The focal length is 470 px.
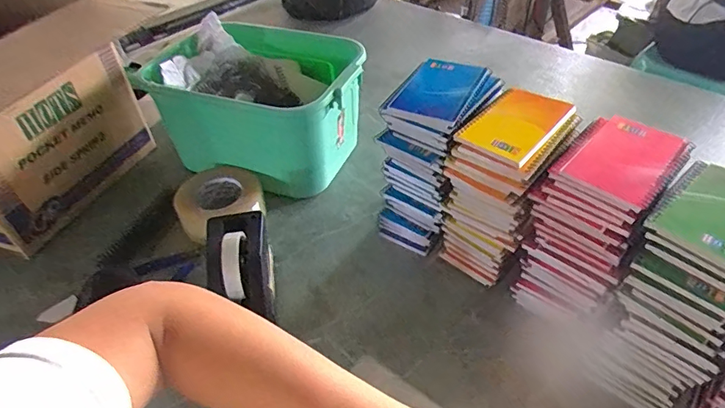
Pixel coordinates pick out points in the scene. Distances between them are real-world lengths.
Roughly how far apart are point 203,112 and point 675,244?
2.124 ft

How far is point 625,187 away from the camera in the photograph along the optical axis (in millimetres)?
452

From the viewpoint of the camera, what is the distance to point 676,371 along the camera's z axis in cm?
48.3

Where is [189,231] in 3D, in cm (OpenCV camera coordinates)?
(-28.4, 4.6, 77.0)

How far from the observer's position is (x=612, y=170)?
1.535 ft

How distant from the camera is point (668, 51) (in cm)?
166.9

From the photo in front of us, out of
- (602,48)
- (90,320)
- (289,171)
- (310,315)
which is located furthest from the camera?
(602,48)

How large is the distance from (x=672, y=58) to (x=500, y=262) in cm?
151.3

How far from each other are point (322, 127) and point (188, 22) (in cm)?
169.0

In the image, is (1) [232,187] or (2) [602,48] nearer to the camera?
(1) [232,187]

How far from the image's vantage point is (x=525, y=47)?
3.831 ft

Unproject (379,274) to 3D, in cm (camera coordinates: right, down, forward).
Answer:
(2.5, 10.2, 67.9)

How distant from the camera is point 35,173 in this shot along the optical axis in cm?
73.3

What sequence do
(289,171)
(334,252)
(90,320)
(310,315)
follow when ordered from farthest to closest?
(289,171)
(334,252)
(310,315)
(90,320)

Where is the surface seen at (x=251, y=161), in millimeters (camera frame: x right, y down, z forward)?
(-191, -73, 803)

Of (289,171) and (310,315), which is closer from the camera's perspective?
(310,315)

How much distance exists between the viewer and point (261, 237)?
627 mm

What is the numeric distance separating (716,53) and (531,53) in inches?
32.41

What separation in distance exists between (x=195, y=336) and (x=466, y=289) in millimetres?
433

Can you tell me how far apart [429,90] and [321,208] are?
0.289 m

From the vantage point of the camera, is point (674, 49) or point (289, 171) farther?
point (674, 49)

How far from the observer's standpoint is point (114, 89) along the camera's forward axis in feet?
2.763

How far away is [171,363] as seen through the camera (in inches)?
11.70
